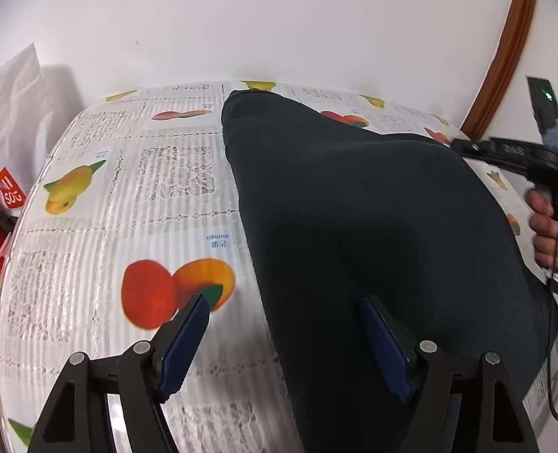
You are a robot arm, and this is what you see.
distance from the surface at column 109, row 306 to the fruit-print tablecloth at column 135, row 180 is roughly 123 millimetres
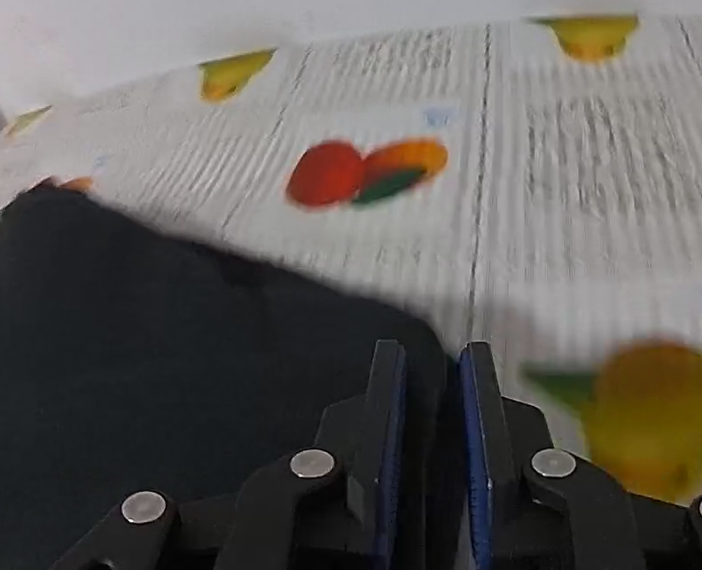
distance from the surface at column 59, row 273 to the surface at column 416, row 216 is roughly 164 millimetres
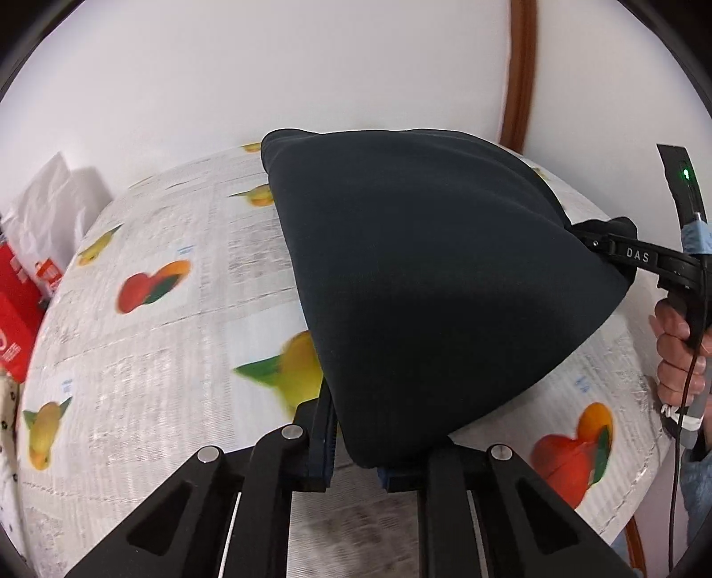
distance from the surface at column 115, row 297 to the surface at column 371, row 531 is roughly 268 millimetres
